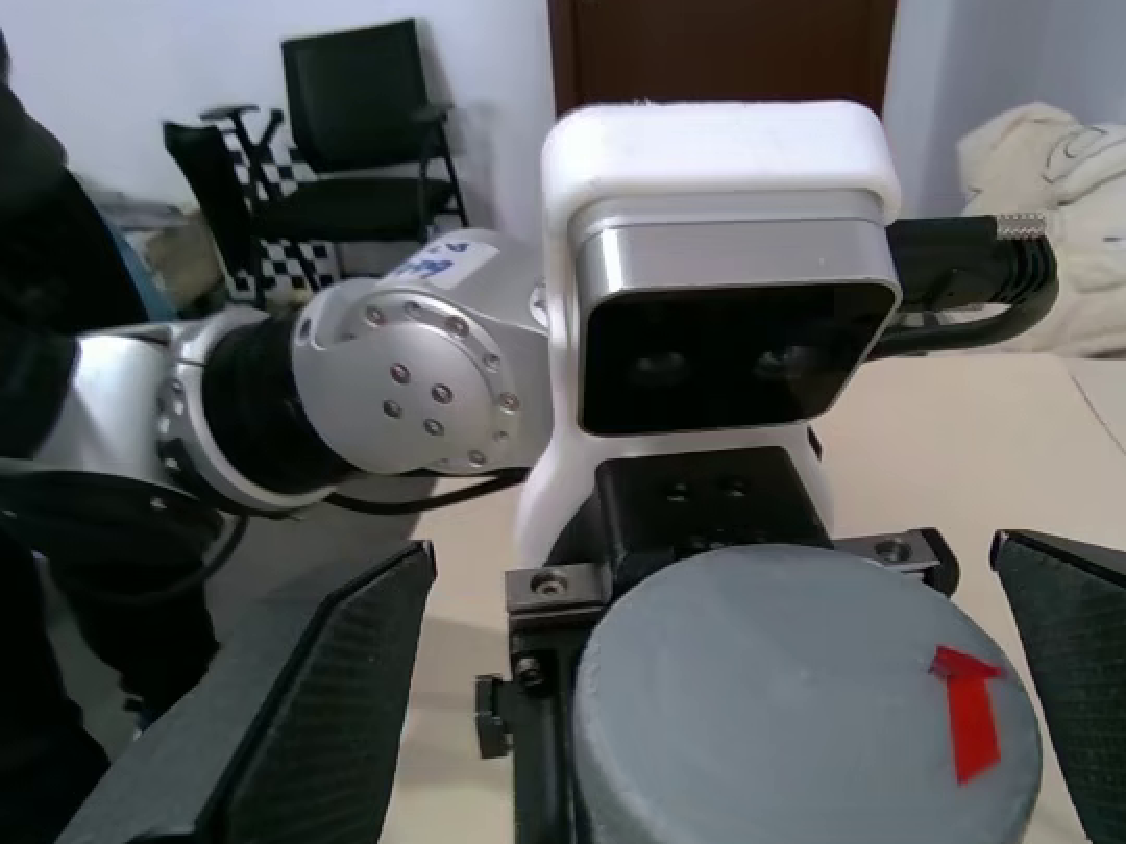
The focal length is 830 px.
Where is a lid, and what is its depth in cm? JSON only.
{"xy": [803, 724], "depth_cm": 7.6}
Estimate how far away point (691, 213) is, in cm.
10.1
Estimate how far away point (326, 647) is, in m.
0.071
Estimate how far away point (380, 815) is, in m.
0.082
